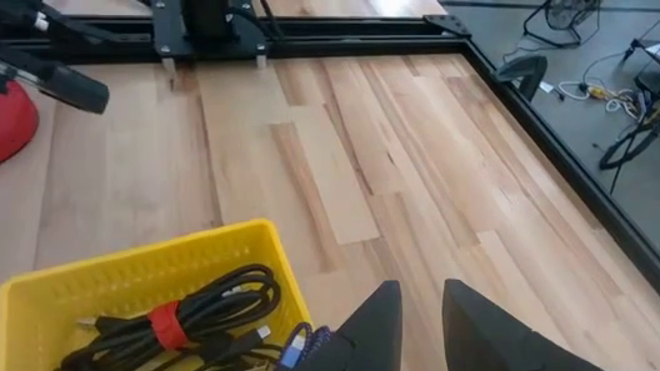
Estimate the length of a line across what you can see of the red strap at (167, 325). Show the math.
True size ≈ 2.8 cm
Edge pixels: (162, 305), (173, 349)
Size in pixels = √((173 − 162)² + (349 − 305)²) = 45 px
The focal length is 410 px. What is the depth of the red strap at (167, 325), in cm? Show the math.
Distance from the camera = focal length × true size ÷ size in pixels = 410 × 2.8 ÷ 45 = 25.5 cm
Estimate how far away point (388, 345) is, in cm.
6.9
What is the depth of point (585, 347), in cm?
34.9
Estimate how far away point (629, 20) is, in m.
3.308
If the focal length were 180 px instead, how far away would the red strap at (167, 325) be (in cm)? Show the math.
Distance from the camera = focal length × true size ÷ size in pixels = 180 × 2.8 ÷ 45 = 11.2 cm
